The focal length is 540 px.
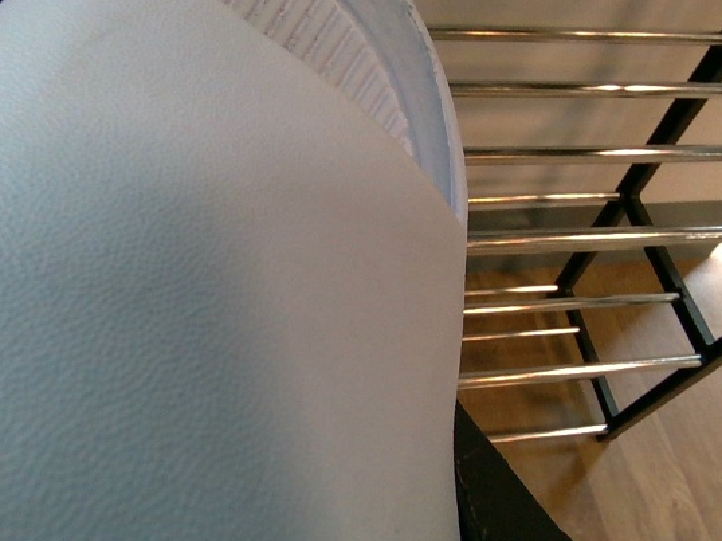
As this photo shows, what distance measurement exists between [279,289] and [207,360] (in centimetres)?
1.3

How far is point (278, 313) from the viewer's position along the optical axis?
0.07 meters

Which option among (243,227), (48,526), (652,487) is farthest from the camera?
(652,487)

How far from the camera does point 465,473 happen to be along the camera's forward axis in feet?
0.24

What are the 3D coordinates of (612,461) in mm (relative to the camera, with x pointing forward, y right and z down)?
(607, 293, 222)

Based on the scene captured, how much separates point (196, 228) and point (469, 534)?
0.170 ft

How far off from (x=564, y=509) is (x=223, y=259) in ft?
2.04

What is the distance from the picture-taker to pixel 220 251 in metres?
0.07

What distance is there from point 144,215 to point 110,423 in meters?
0.03

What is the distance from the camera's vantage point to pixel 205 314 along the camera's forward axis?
0.215 feet

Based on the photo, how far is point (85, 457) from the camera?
0.181ft

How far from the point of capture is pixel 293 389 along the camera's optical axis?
66 mm

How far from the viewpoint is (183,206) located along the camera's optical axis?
0.233 ft

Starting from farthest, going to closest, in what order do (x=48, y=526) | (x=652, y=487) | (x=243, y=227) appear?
(x=652, y=487) > (x=243, y=227) > (x=48, y=526)

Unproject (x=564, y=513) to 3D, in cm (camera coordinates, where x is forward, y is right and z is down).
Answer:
(57.4, 22.4, 26.8)

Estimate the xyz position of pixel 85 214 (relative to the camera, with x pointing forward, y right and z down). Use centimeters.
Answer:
(6.7, -3.4, -0.7)

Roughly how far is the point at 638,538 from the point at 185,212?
0.66 metres

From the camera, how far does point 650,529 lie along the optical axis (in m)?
0.57

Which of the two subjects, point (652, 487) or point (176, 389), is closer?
point (176, 389)

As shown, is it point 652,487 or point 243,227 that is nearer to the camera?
point 243,227

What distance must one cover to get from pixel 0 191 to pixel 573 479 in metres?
0.65

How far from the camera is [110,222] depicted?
2.65 inches
